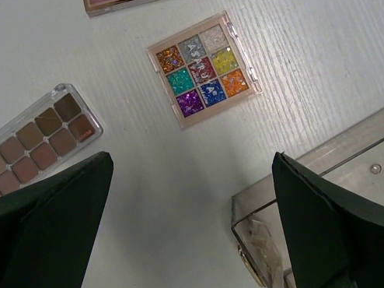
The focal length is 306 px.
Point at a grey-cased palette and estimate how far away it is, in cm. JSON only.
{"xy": [29, 143], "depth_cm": 25.5}
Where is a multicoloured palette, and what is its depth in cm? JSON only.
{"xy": [203, 69], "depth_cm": 24.2}
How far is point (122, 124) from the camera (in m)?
0.253
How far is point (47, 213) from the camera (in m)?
0.089
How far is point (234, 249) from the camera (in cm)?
25.3
